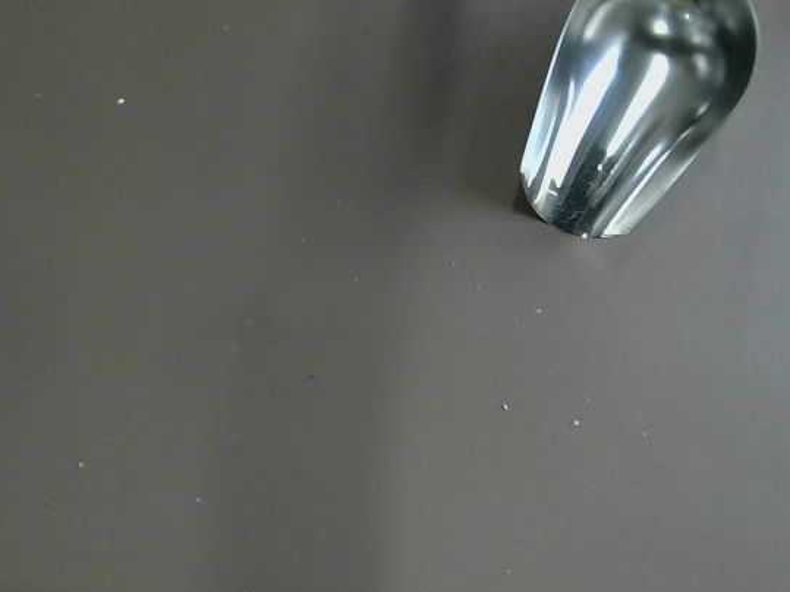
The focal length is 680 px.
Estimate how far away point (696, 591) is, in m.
0.366
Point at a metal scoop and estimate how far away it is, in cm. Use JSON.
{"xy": [652, 59], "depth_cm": 35.4}
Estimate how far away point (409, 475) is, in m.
0.367
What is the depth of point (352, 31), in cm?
37.9
